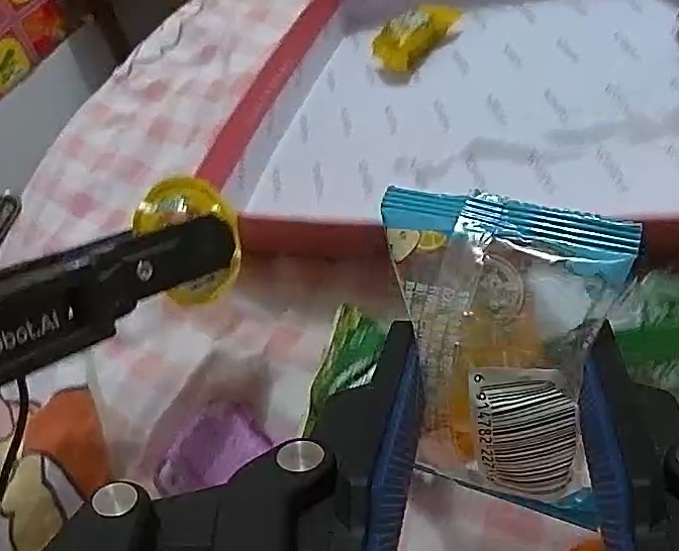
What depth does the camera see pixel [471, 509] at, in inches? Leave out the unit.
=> 6.5
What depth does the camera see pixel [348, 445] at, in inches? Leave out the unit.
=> 3.5
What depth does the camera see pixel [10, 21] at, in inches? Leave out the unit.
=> 48.2
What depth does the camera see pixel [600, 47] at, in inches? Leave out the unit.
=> 9.4
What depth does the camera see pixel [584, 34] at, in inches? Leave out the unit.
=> 9.7
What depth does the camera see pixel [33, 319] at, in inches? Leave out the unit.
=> 5.0
